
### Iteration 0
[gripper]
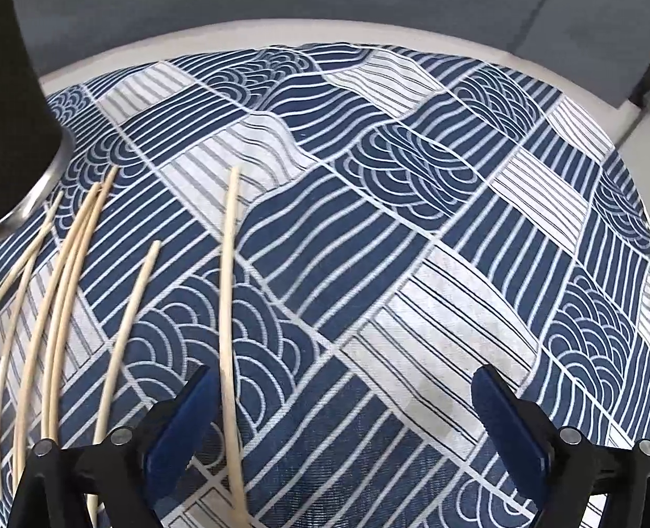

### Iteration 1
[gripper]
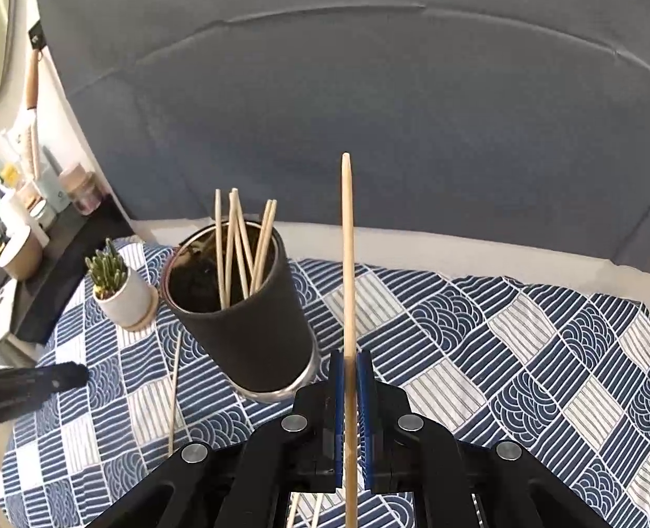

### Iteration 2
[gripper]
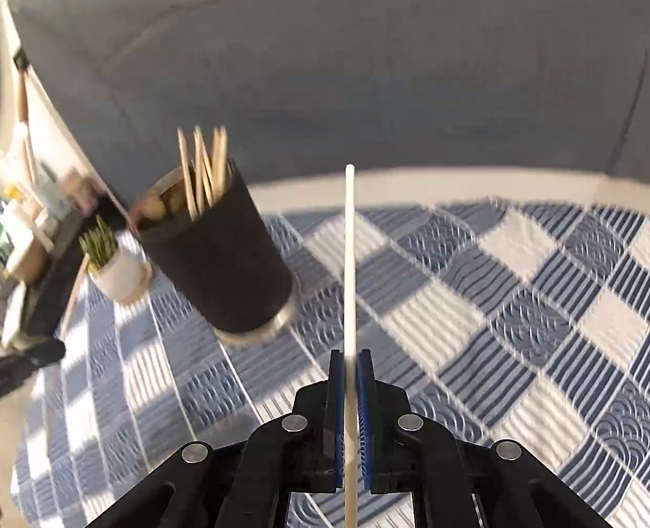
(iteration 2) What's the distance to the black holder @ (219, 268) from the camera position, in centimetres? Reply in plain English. That's 25.2 cm.
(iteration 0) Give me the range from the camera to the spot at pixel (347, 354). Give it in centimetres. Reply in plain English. Looks like 12.6 cm.
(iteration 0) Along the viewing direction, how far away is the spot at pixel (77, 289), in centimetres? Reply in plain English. 13.0 cm, roughly.
